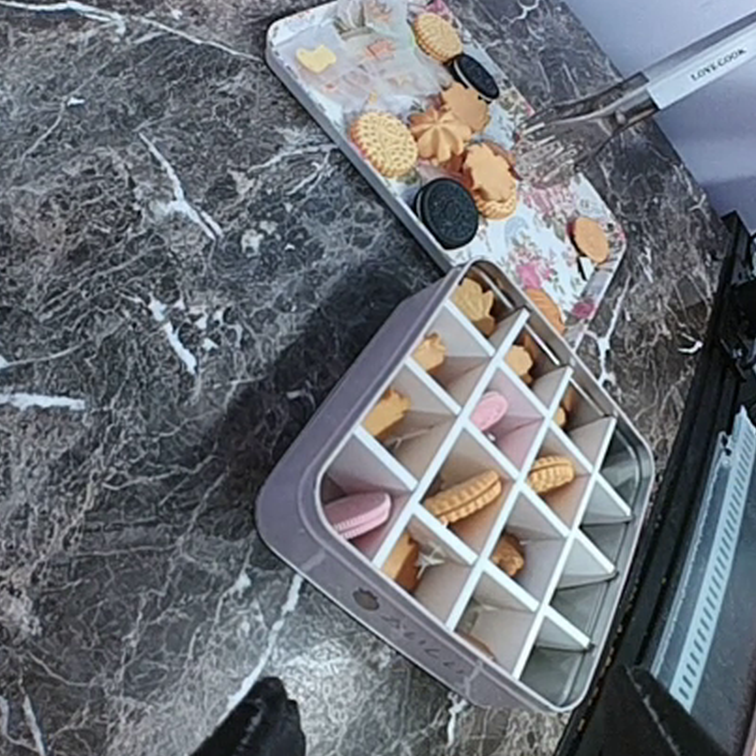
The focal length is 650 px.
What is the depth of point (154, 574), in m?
0.236
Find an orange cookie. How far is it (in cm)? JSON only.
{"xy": [378, 134], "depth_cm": 38.4}
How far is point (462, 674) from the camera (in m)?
0.276
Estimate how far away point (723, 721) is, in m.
0.451
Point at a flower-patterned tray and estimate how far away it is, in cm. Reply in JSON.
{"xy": [528, 242], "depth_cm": 46.8}
